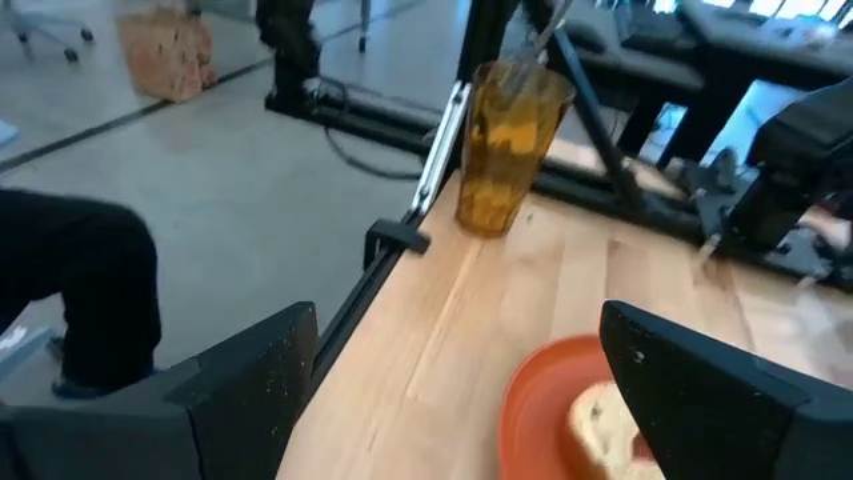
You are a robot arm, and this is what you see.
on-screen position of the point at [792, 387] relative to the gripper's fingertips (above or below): below
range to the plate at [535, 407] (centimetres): 29.0
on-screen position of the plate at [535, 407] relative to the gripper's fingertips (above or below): below
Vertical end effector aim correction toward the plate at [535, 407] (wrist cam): down
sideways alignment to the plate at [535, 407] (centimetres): 6.4 to the right
